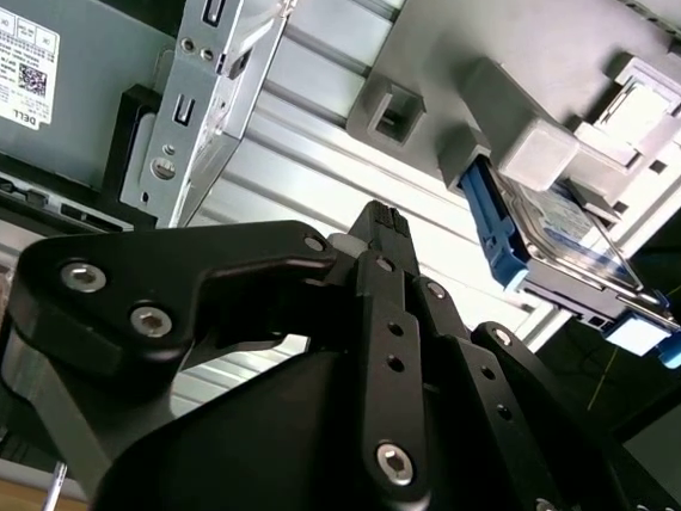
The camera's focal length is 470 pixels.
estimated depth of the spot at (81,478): 6.7 cm
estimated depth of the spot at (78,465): 6.7 cm
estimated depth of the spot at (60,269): 7.4 cm
